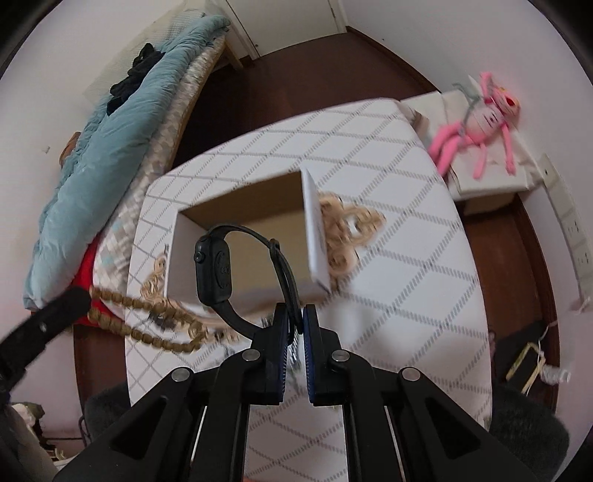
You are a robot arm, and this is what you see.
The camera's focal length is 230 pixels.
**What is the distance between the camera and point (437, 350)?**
about 18.6 cm

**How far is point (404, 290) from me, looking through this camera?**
about 21.9 cm

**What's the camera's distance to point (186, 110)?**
about 69.2 cm

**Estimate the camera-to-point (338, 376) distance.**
about 7.2 cm

